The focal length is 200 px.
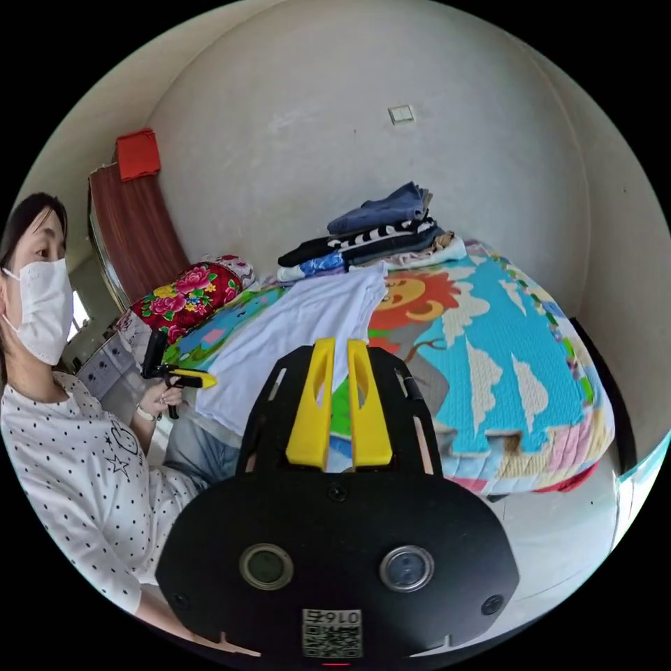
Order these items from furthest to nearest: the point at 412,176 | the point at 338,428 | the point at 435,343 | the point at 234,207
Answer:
the point at 234,207
the point at 412,176
the point at 435,343
the point at 338,428

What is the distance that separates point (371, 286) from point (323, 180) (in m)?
1.052

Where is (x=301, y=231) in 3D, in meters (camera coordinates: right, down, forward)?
(-0.311, -0.935, 1.500)

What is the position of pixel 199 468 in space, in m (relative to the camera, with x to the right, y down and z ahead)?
(-0.608, 0.553, 0.626)

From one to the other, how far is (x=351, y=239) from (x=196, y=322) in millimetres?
1275

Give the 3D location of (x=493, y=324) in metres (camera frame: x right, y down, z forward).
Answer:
(0.404, -0.046, 0.415)

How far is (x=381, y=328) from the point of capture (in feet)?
1.839

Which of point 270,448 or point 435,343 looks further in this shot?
point 435,343

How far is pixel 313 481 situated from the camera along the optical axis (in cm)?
4.8

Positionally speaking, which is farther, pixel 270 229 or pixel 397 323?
pixel 270 229

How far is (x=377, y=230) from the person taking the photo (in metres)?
0.878

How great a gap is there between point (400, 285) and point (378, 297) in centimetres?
12.4

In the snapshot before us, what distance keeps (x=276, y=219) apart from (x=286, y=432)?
187.0cm

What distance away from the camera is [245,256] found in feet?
5.948

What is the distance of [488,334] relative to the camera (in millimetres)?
399

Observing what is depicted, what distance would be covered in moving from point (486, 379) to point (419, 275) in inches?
23.93

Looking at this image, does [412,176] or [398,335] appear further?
[412,176]

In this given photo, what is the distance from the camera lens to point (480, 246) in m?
0.932

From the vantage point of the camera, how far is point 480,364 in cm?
34.8

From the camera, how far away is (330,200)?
1266 millimetres

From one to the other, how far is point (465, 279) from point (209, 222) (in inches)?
94.75

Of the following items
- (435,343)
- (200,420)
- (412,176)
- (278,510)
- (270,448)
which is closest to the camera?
(278,510)

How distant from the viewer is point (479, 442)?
23.9 cm
